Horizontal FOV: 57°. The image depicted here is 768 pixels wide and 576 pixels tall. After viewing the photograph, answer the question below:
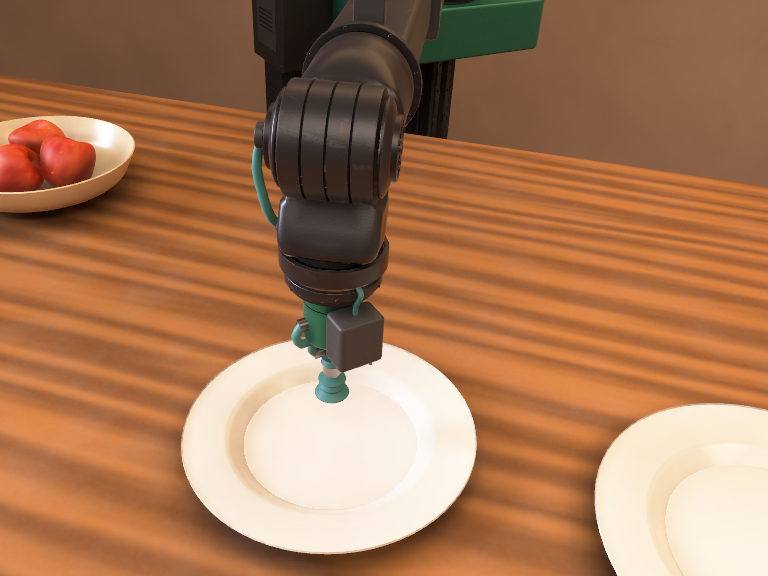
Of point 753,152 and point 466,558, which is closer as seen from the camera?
point 466,558

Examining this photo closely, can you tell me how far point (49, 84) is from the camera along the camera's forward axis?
116.0 cm

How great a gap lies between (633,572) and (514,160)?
2.180ft

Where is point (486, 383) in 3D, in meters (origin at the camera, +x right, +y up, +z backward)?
(0.089, -0.083, -0.616)

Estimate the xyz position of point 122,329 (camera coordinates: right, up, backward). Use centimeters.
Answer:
(-23.9, -3.8, -65.1)

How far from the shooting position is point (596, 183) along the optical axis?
958 mm

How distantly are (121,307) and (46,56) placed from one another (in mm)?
2522

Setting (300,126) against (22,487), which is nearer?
(300,126)

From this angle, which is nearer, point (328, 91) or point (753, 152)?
point (328, 91)

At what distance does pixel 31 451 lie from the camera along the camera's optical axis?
528mm

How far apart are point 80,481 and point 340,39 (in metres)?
0.36

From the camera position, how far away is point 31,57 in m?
2.79

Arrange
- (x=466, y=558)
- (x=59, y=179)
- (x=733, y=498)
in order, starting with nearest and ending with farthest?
1. (x=466, y=558)
2. (x=733, y=498)
3. (x=59, y=179)

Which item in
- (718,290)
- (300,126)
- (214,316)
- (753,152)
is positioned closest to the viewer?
(300,126)

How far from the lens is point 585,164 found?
1.01 metres

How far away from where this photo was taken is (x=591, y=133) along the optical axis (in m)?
2.42

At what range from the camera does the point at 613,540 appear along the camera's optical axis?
467mm

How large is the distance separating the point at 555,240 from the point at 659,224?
14.7cm

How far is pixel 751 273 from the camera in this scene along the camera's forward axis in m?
0.79

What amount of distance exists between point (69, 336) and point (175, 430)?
0.534 feet

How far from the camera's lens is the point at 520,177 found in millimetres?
961

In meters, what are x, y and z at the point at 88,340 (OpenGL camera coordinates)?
(-0.264, -0.047, -0.636)

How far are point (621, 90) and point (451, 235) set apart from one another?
174.7 cm
